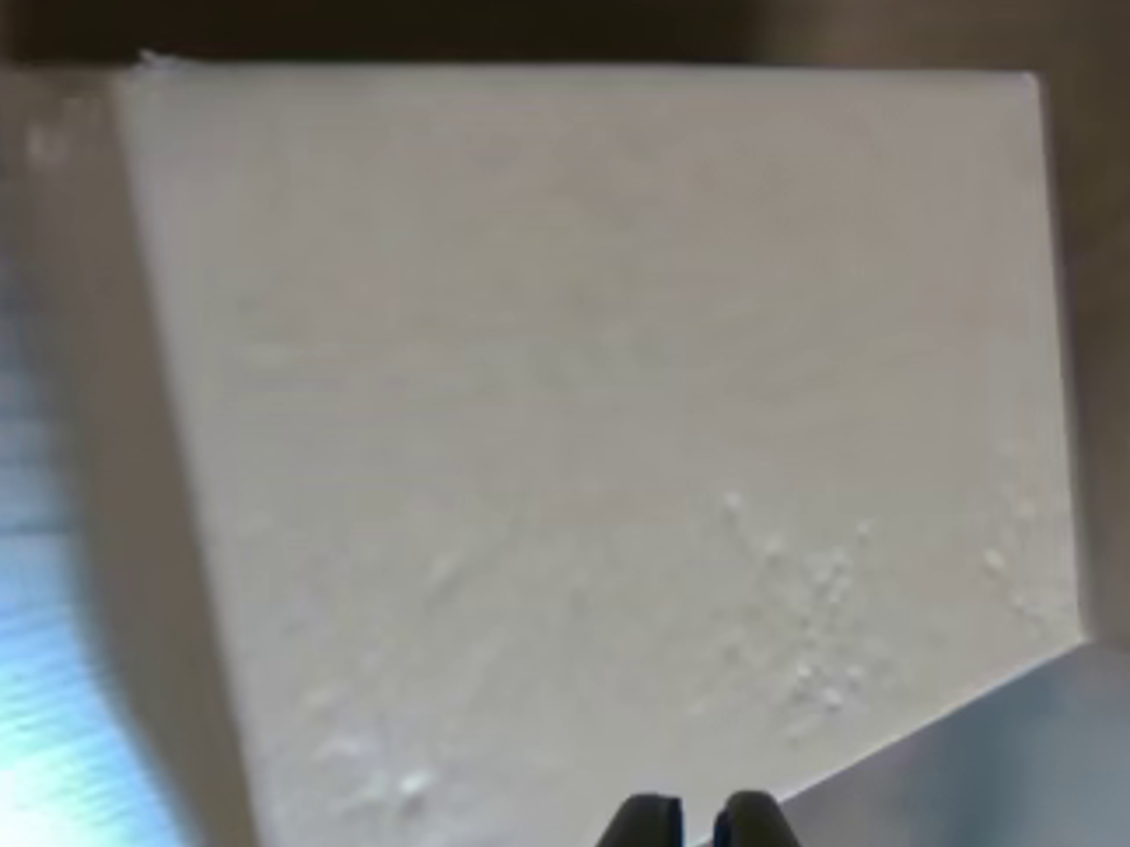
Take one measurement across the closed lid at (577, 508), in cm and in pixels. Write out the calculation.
True span ≈ 22.8 cm
Endpoints: (85, 565), (1072, 451)
Apparent span = √((1072 - 85)² + (565 - 451)²) = 994 px
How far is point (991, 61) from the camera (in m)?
0.398
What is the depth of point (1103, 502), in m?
0.547
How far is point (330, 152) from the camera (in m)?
0.156
